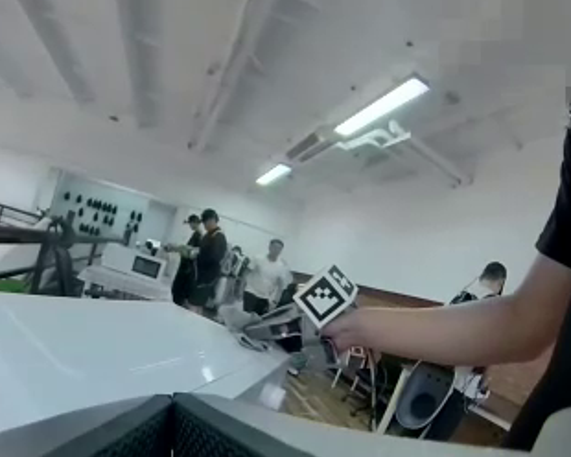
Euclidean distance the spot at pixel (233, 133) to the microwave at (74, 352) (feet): 17.2
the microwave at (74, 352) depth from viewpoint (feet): 0.6
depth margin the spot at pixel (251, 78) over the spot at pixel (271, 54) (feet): 1.6
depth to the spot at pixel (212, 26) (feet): 9.0
